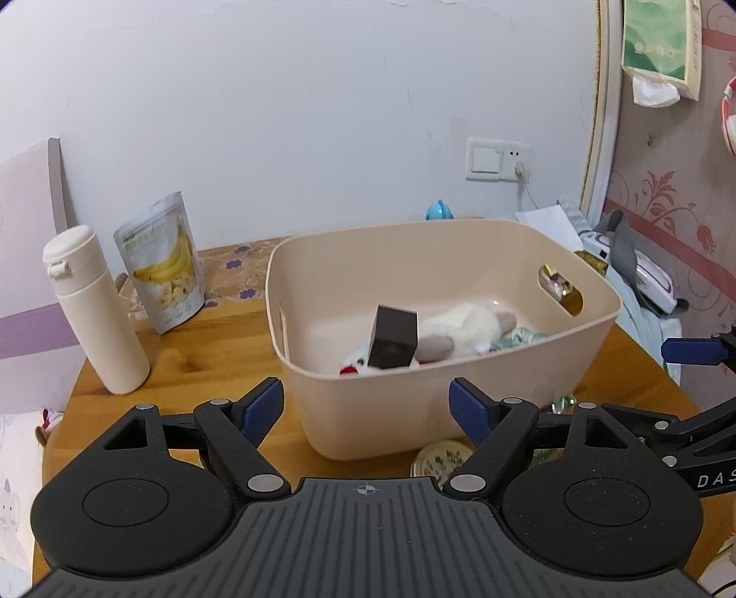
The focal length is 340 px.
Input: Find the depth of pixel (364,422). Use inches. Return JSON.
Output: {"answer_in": 8.4}
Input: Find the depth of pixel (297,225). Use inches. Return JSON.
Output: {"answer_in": 24.6}
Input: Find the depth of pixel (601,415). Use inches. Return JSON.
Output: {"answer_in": 3.2}
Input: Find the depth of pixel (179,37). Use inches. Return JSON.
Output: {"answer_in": 14.4}
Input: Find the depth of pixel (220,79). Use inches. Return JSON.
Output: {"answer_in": 17.2}
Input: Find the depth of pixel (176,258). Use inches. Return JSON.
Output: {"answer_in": 15.3}
